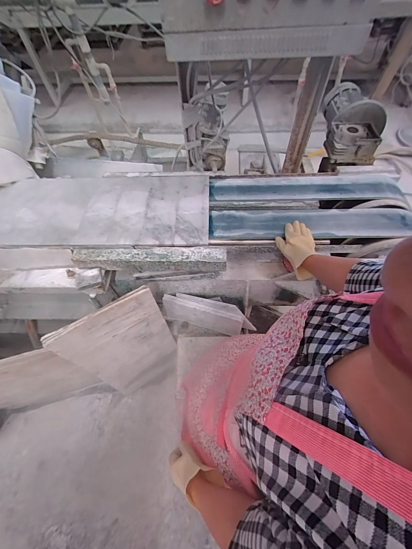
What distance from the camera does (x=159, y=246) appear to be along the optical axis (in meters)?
0.730

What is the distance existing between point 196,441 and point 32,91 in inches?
51.08

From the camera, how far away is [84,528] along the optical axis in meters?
0.980

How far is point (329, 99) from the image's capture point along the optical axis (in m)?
1.053

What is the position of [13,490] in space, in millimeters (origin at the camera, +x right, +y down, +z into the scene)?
(-808, 907, 1044)

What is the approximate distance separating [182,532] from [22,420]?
2.842ft

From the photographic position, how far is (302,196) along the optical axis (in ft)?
2.752

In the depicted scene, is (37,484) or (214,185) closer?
(214,185)

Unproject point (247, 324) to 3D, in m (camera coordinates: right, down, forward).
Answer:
(0.151, 0.181, 0.902)

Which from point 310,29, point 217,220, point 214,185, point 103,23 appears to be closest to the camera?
point 310,29

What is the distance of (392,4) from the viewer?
1.327 metres

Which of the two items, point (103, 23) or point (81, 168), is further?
point (103, 23)

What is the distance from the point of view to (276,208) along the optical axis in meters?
0.814

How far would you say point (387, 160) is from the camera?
2.120 meters

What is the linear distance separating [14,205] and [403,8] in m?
2.185

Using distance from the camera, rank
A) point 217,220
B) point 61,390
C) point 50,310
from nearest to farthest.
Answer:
point 217,220, point 50,310, point 61,390

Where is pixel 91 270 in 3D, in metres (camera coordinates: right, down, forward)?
(-0.346, -0.011, 0.748)

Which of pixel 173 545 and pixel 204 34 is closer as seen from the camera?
pixel 204 34

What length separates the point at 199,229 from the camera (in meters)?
0.753

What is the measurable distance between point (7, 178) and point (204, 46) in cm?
80.5

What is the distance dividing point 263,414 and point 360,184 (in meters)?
0.905

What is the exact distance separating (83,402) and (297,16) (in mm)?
1539

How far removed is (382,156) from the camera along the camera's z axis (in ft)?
6.969
